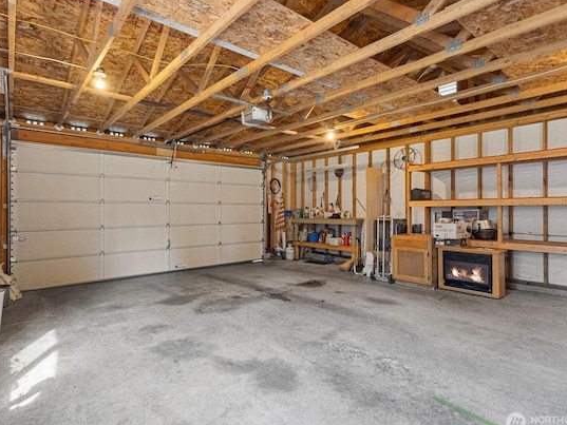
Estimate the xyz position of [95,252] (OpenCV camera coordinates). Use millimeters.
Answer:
(-3602, 766, 5708)

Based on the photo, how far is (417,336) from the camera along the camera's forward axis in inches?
131

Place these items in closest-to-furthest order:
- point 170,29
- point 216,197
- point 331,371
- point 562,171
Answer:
point 331,371 → point 170,29 → point 562,171 → point 216,197

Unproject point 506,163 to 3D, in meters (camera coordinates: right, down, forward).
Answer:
(3.76, -0.83, 5.51)

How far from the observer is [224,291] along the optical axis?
16.7 feet

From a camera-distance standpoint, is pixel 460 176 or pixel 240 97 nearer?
pixel 240 97

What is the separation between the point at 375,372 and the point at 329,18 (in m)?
2.86

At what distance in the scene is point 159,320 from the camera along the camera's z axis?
369 centimetres

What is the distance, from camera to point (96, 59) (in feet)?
9.98

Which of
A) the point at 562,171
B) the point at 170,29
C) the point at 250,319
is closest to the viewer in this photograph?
the point at 170,29

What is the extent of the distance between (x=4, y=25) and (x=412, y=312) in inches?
222

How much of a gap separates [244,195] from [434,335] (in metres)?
5.67

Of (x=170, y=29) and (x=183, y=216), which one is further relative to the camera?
(x=183, y=216)

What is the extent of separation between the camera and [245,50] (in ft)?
9.93

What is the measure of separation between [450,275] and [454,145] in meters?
2.59

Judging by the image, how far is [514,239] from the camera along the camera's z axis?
5.48 m

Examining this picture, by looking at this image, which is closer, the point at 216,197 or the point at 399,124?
the point at 399,124

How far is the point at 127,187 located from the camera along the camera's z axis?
20.1 ft

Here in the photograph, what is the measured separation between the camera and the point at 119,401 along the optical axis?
209cm

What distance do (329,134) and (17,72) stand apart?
16.3 feet

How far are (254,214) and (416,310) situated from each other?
16.4 feet

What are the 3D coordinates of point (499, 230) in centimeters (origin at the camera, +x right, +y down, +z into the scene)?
(338, 28, 509)

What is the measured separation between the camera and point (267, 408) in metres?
2.06
